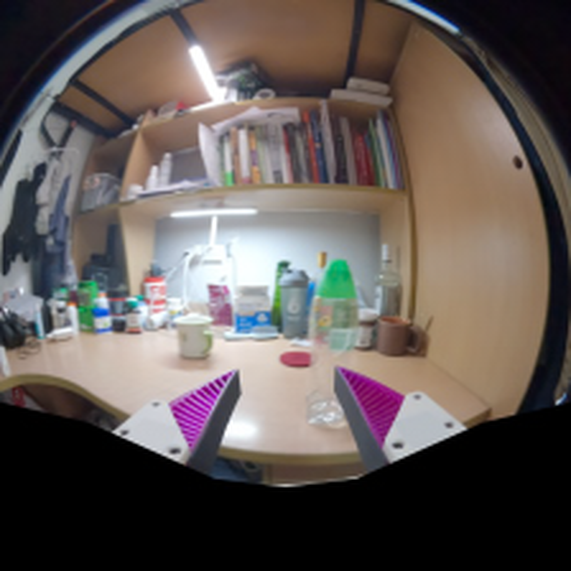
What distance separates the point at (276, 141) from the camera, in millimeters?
I'd estimate 623 mm.

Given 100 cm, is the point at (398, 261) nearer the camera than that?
yes

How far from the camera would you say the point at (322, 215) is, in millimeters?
Looks like 949 mm.

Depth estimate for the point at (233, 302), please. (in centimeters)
Roughly 77.6 cm from the viewpoint.

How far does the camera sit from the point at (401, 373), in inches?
Looks like 16.4 in.

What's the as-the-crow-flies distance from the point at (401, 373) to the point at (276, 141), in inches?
About 29.6 in apart.

